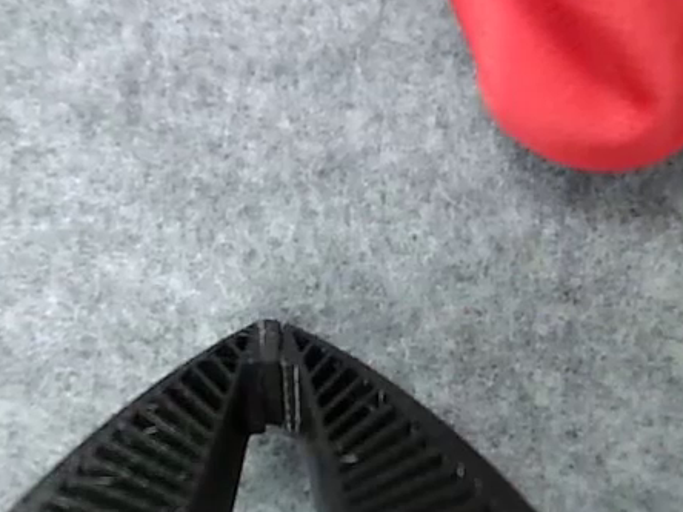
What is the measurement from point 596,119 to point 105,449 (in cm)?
8.5

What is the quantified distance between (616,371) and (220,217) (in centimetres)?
7.6

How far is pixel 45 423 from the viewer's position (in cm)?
13.5

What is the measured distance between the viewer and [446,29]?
0.420 ft

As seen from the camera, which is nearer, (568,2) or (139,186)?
(568,2)

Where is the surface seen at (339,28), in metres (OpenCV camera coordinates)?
(0.000, -0.042, 0.129)

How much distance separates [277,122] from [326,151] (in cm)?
1.1

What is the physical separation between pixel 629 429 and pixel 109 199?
0.103 meters

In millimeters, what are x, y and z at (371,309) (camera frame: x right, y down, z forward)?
(5, 10, 130)

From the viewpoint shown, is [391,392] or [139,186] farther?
[139,186]

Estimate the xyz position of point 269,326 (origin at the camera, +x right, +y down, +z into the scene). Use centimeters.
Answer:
(-1.3, 1.3, 12.5)

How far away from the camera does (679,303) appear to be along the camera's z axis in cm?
12.6

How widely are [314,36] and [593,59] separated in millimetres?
50

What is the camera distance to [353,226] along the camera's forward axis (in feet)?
0.426

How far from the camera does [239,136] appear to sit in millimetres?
131

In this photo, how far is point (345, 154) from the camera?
130mm

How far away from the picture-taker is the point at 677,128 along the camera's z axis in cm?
10.7

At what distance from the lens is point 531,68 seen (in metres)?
0.109

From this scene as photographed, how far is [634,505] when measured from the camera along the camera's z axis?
4.99 inches

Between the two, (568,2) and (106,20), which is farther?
(106,20)

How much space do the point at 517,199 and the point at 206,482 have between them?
0.073m
